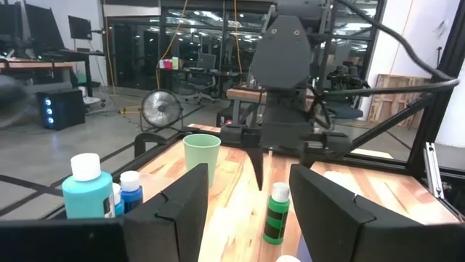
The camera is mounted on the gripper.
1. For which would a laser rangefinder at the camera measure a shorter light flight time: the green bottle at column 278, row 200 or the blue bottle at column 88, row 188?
the blue bottle
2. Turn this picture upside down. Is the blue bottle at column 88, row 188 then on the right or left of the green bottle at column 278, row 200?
right
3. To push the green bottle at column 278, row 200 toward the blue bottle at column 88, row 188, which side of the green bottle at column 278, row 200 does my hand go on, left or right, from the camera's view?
right
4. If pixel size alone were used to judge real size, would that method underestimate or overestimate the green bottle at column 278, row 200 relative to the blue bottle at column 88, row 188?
underestimate
